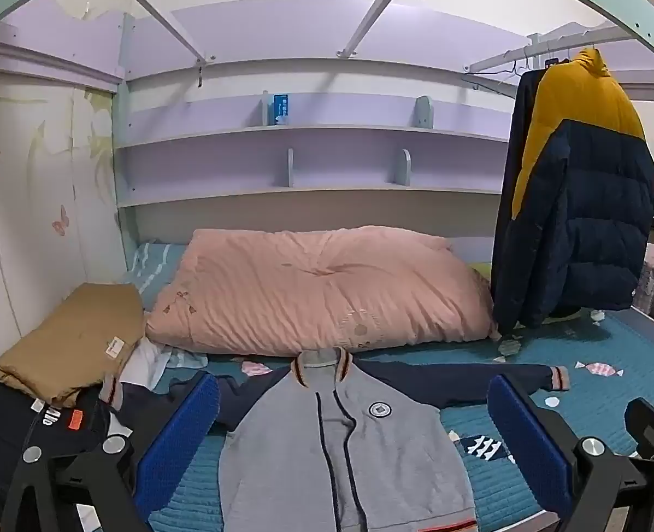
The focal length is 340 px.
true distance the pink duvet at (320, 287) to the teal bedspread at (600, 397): 82.2 cm
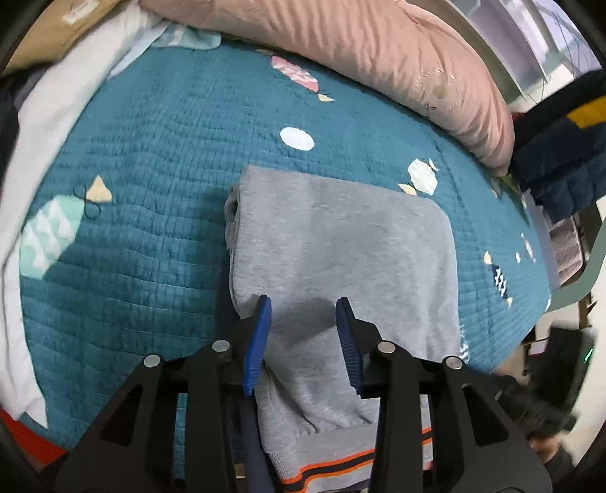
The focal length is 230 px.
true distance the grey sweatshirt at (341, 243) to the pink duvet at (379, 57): 37.2 cm
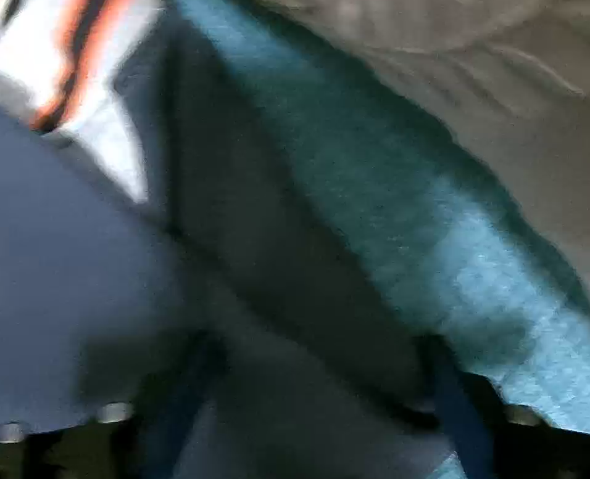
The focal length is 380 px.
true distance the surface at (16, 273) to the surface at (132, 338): 4.7 cm
